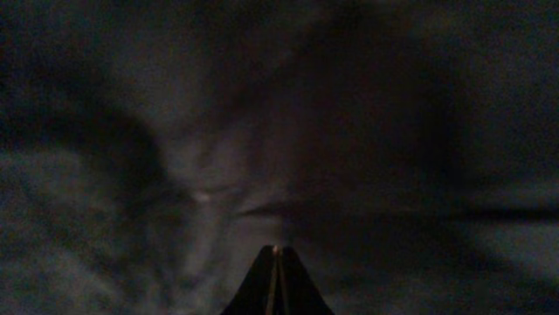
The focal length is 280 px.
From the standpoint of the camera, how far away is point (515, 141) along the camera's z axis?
87mm

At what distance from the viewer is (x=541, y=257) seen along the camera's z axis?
8.6 centimetres

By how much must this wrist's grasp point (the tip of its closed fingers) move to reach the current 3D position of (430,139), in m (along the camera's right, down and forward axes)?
(0.054, -0.041, 0.004)

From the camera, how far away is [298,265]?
77mm

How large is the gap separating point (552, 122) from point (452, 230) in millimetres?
44

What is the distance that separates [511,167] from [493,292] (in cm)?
4.2

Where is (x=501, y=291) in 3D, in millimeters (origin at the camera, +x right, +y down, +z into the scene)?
(73, 44, 92)

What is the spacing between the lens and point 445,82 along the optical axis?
9.7 centimetres

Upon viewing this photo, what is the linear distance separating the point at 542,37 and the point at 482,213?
5.6 cm

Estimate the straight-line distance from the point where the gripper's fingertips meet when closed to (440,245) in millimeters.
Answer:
59

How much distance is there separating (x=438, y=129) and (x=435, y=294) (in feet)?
0.196

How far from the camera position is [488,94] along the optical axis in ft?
0.297

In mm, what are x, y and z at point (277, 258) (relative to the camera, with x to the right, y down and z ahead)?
(0, 32, 89)

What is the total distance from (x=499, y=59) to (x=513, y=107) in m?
0.016

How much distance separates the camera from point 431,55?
9.8 cm

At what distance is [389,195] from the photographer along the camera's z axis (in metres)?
0.105

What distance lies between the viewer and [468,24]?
9.2 cm

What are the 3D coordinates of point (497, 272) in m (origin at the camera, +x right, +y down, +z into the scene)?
(0.072, 0.038, 0.092)

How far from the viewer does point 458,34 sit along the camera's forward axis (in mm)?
94
